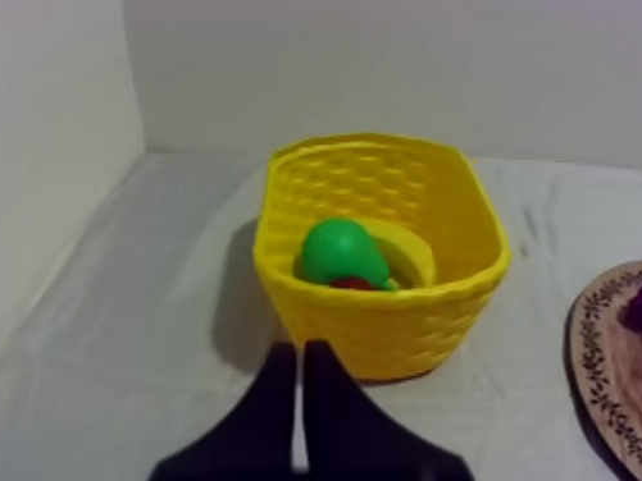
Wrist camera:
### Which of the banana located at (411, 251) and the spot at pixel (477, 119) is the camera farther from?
spot at pixel (477, 119)

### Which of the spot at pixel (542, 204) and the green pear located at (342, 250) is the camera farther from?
spot at pixel (542, 204)

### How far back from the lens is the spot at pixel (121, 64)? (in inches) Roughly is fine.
25

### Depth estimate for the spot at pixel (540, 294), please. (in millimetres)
457

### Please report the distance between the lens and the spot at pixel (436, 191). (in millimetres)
492

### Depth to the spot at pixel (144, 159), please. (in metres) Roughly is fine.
0.72

